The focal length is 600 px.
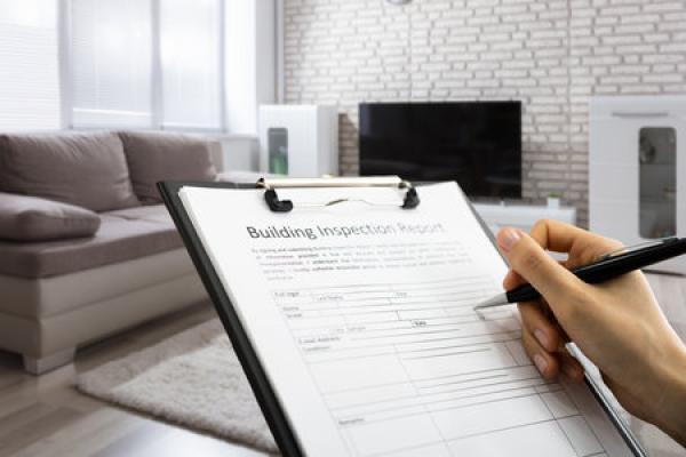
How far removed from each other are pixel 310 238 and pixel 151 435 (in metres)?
1.44

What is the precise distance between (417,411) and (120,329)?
236cm

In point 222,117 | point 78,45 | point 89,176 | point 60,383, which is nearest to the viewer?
point 60,383

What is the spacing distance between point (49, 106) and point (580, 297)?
3.89 m

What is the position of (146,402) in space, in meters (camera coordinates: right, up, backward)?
(-0.65, -0.58, -2.00)

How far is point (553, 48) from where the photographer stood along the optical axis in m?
4.62

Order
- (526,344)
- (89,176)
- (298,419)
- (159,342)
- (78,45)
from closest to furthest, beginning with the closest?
(298,419)
(526,344)
(159,342)
(89,176)
(78,45)

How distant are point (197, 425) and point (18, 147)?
1821mm

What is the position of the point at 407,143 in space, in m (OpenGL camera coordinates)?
(0.54, 0.71, -5.01)

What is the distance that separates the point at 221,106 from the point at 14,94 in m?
2.23

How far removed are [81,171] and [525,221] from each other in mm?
3009

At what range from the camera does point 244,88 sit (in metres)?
5.55

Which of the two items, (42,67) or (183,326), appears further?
(42,67)

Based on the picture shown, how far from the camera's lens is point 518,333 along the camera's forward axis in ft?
2.08

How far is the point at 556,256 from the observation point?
13.1 feet

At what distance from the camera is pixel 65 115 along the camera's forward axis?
3.86 metres

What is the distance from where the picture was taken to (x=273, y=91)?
19.0 ft

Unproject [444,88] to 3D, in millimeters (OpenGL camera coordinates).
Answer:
(850, 1177, -5062)

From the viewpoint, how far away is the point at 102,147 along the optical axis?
3.36m

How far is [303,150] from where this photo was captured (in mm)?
5250

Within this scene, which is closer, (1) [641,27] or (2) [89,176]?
(2) [89,176]

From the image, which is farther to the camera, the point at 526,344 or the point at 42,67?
the point at 42,67

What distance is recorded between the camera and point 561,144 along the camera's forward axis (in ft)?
15.2
